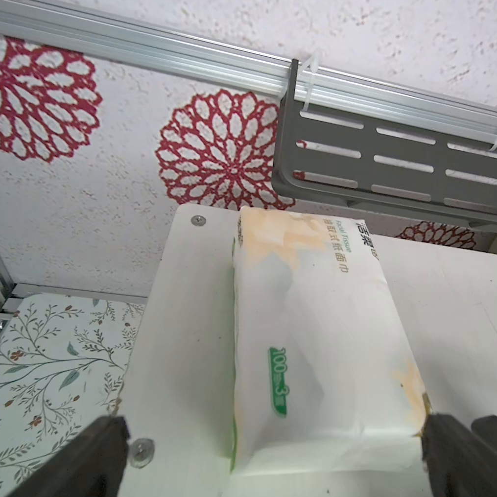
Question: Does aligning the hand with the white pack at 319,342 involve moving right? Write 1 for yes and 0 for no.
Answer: 1

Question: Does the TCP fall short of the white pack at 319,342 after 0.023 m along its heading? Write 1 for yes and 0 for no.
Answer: 1

